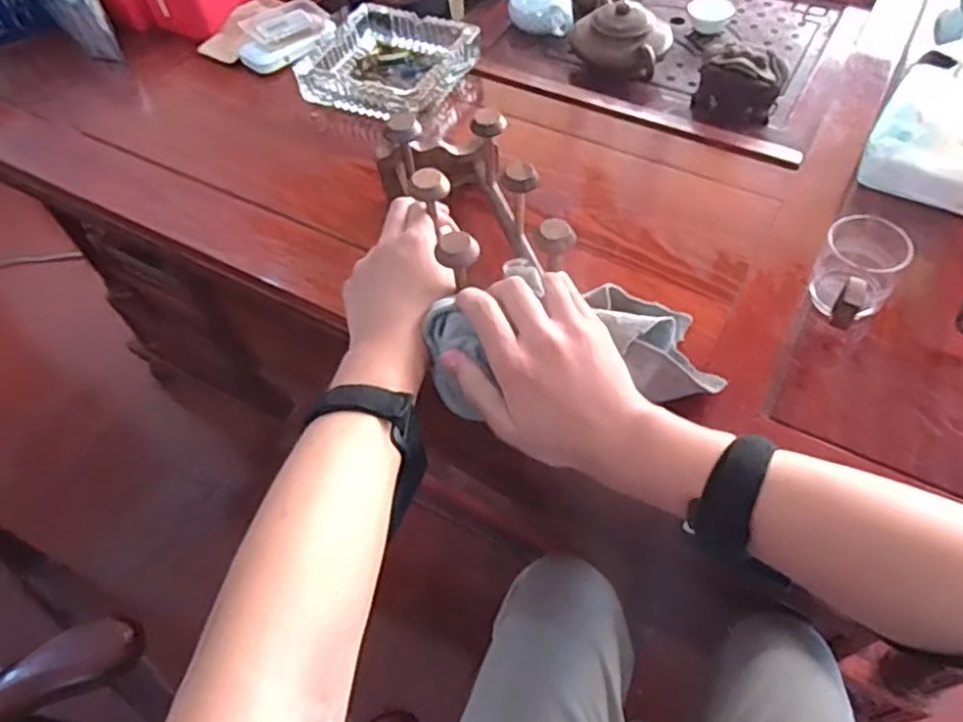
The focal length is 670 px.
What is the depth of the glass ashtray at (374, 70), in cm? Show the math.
Edges: (307, 55), (458, 86)
True span ~ 16.3 cm
Span in the image = sqrt((458 - 307)**2 + (86 - 55)**2) = 154 px
Distance from the camera = focal length * true span / span in the image = 670 * 16.3 / 154 = 70.9 cm
